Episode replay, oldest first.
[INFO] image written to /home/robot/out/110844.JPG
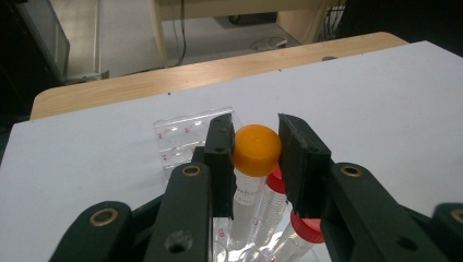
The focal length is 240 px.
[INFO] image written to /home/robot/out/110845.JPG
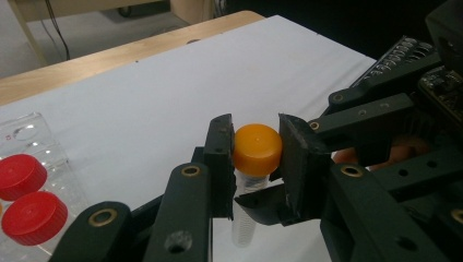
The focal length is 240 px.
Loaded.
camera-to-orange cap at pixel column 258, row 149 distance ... 9.3 cm.
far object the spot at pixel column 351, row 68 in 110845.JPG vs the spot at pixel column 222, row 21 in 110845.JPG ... The spot at pixel column 222, row 21 in 110845.JPG.
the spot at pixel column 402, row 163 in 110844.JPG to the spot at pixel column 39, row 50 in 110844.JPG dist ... 143.1 cm.
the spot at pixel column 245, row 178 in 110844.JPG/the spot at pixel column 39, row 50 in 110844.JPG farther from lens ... The spot at pixel column 39, row 50 in 110844.JPG.
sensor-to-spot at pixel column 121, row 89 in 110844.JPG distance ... 39.7 cm.
